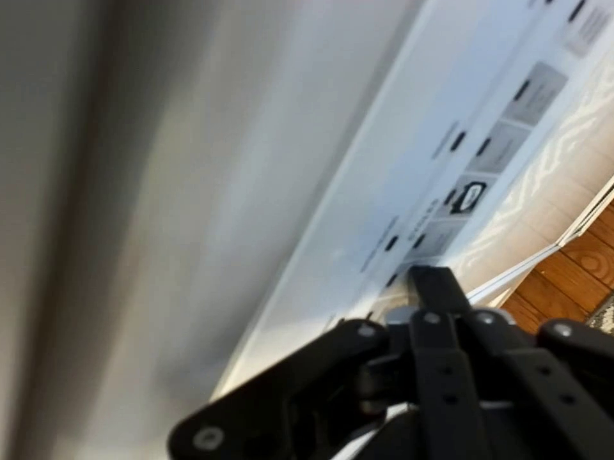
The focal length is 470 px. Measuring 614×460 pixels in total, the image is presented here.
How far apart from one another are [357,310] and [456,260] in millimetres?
50

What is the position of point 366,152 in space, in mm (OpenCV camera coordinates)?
(14, -18, 110)

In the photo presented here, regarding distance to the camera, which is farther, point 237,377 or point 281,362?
point 237,377

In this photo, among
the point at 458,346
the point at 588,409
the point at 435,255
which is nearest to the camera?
the point at 588,409

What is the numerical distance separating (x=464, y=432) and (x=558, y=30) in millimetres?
107

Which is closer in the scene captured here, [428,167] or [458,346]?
[458,346]

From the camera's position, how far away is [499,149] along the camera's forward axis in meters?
0.146

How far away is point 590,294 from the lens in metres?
0.754

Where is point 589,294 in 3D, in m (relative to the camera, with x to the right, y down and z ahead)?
(0.476, 0.110, 0.755)

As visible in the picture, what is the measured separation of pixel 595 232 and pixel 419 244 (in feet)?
2.412

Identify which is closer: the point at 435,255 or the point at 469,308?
the point at 469,308

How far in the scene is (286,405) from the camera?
0.093 metres

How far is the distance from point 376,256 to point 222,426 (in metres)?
0.075

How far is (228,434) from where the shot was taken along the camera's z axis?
0.282 ft

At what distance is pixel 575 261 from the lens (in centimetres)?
76.6

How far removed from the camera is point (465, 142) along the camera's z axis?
13.2cm

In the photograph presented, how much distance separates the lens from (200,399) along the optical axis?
0.121 meters

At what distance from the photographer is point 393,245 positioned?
147 millimetres

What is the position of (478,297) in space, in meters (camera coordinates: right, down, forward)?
(0.145, 0.057, 0.385)

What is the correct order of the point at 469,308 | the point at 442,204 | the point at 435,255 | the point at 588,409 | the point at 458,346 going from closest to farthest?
the point at 588,409 < the point at 458,346 < the point at 469,308 < the point at 442,204 < the point at 435,255

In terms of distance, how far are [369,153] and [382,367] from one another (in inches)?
2.19

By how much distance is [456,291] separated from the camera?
13.8cm

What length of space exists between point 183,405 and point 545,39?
0.132 m
